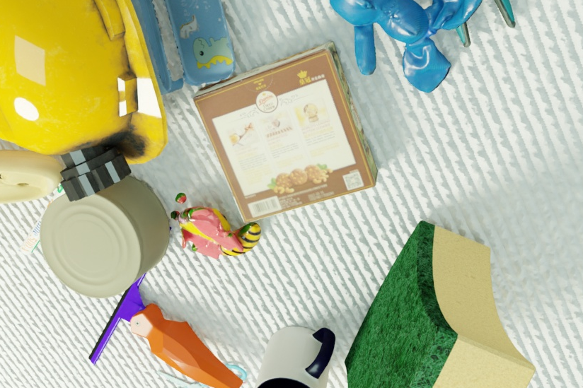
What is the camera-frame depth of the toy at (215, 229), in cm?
71.6
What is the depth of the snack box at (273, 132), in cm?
65.0
